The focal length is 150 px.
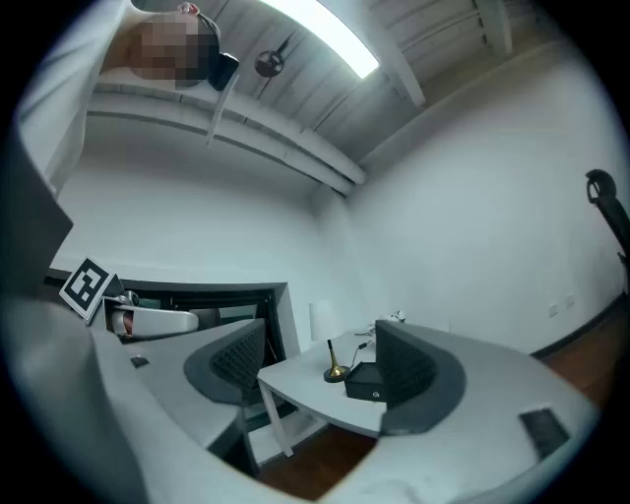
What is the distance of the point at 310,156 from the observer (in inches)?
54.78

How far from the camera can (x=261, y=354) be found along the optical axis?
0.263 feet

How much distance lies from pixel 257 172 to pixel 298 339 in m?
1.72

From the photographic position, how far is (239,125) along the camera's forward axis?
2.781 feet

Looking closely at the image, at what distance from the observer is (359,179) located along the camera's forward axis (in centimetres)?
159.6

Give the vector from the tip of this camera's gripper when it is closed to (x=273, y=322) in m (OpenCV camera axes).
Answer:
(-0.397, 0.612, 1.135)

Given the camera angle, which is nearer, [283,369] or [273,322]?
[283,369]

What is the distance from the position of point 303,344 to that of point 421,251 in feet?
4.18

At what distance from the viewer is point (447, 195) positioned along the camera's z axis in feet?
3.24

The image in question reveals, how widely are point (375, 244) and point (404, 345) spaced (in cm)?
156.4

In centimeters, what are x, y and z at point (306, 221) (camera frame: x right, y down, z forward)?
(-13.2, -33.3, 176.3)

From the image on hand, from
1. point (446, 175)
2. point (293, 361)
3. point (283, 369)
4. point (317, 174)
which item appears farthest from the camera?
point (317, 174)

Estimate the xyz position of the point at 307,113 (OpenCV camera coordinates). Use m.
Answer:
(-0.107, -1.459, 1.260)

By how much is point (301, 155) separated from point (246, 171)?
67.4cm

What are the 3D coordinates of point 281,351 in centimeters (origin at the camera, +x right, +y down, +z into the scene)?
(-33.1, 93.0, 117.0)

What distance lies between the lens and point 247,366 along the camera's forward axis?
0.06 m

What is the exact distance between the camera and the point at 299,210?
178.3 centimetres

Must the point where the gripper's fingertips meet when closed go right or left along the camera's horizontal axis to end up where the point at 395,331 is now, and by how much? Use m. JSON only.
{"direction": "right", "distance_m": 0.048}

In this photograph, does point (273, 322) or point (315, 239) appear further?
point (315, 239)

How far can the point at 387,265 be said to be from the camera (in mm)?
1392

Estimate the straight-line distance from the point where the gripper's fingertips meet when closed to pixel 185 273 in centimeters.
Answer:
103.6

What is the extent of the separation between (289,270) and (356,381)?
1039 millimetres

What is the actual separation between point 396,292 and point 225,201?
70.96 inches

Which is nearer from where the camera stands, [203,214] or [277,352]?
[203,214]

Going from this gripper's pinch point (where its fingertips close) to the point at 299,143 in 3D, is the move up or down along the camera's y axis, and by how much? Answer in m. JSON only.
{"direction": "up", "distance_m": 0.943}

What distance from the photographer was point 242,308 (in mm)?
1239

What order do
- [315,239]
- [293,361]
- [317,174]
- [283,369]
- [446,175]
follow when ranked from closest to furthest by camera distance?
[283,369]
[293,361]
[446,175]
[317,174]
[315,239]
